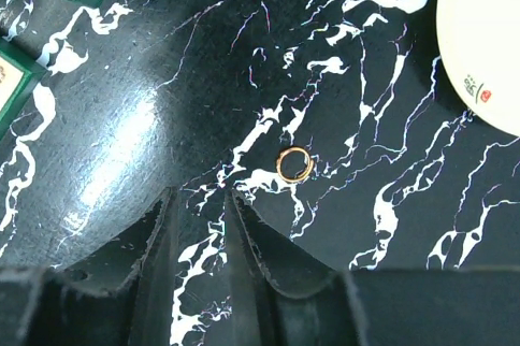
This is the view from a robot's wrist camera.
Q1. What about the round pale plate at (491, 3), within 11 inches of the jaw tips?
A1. yes

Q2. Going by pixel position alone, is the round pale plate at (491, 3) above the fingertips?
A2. yes

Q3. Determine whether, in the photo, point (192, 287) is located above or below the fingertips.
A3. below

